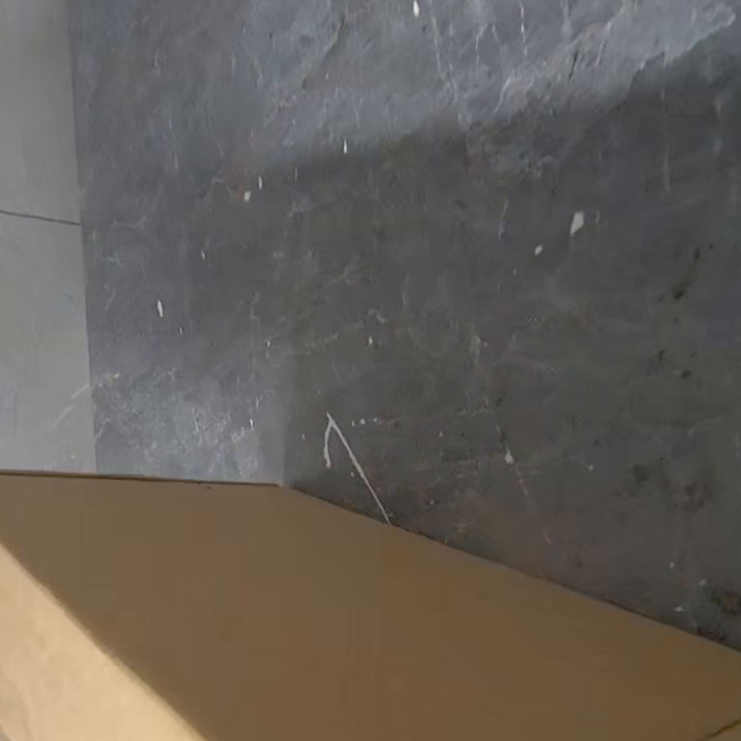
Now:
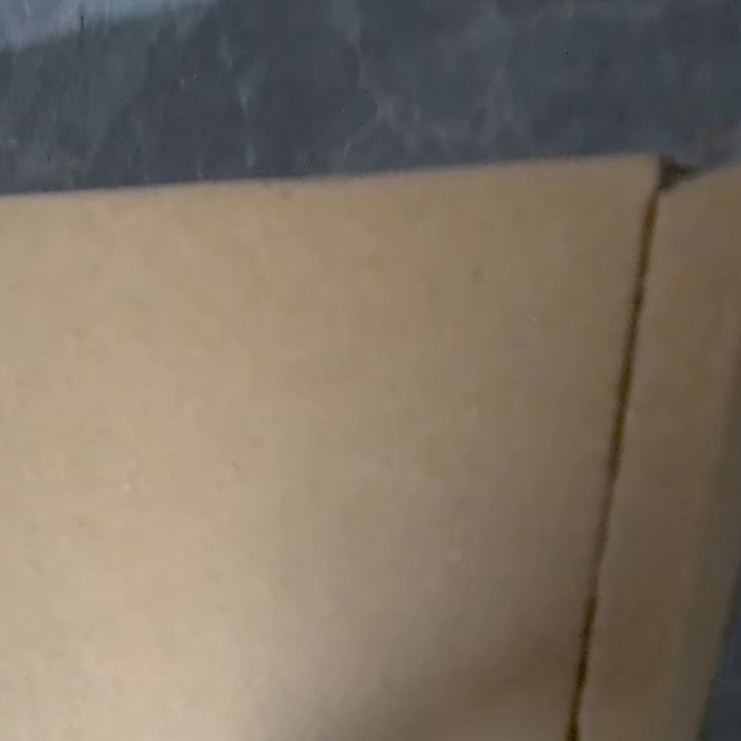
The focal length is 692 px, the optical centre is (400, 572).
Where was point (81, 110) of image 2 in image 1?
[560, 122]
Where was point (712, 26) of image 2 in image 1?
out of view
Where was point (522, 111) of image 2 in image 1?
out of view
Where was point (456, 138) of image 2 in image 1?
out of view
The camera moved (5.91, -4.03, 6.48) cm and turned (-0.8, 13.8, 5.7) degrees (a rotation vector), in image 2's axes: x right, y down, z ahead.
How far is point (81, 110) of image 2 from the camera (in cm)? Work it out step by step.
Match in image 1: (560, 122)
Lens distortion: small, but non-square pixels can throw off triangulation
Estimated depth ≈ 16.5 cm
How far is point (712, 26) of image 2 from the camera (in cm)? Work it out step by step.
Match in image 1: out of view, so can't triangulate
Estimated depth ≈ 9.4 cm
